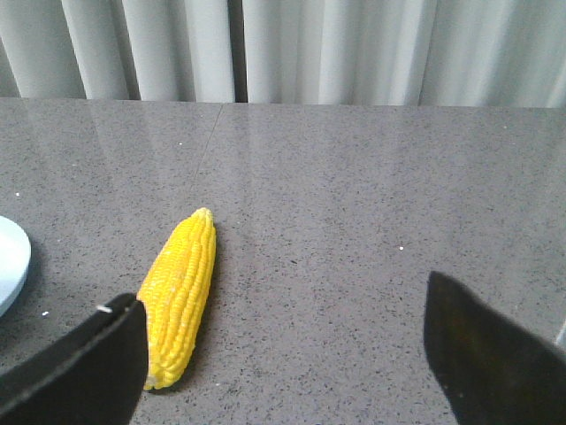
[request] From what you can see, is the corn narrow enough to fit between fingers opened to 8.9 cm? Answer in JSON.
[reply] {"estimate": true}
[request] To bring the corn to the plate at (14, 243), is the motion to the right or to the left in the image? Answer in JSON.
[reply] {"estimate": "left"}
